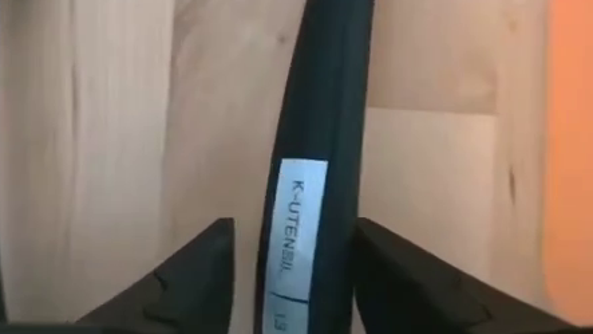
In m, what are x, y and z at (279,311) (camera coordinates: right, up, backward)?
(-0.004, -0.032, -0.095)

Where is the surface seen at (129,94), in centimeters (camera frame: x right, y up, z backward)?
(-4.5, 2.0, -11.3)

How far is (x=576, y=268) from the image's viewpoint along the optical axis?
12.6 cm

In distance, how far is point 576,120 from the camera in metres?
0.13

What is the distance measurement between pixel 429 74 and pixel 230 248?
0.243 feet

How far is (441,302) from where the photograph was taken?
0.07 m

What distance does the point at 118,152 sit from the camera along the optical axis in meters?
0.11

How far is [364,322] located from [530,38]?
92 millimetres

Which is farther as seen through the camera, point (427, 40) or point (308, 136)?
point (427, 40)

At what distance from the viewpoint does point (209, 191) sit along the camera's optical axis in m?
0.11

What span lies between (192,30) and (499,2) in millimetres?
87

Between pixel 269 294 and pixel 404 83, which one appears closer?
pixel 269 294

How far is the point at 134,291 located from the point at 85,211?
0.186 ft

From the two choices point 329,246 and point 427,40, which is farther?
point 427,40

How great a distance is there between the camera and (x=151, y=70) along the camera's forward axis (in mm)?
114

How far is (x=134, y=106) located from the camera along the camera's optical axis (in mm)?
113

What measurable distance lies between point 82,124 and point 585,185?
140 millimetres

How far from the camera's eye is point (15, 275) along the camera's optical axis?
10.7cm

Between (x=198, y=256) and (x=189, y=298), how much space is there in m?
0.01

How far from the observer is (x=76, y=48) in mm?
111

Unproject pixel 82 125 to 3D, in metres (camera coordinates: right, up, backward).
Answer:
(-0.058, 0.011, -0.111)
